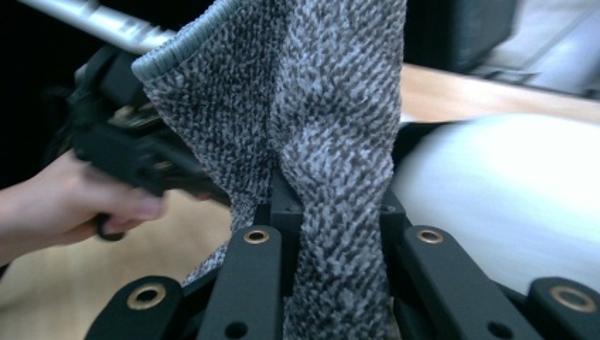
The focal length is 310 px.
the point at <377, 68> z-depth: 2.9 inches
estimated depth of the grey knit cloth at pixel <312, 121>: 3.0 inches
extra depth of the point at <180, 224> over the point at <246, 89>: 9.9 inches
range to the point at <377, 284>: 2.8 inches
